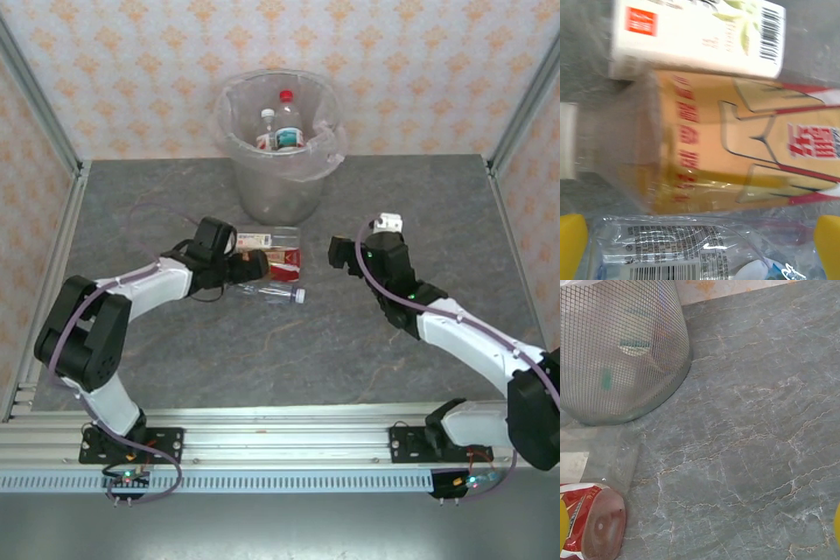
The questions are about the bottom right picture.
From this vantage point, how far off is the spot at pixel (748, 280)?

around 44 cm

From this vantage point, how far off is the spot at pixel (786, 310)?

around 40 cm

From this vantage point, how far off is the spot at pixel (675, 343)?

around 33 cm

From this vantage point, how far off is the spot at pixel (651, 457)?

around 31 cm

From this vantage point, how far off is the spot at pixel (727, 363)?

around 37 cm

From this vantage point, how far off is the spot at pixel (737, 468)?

around 28 cm

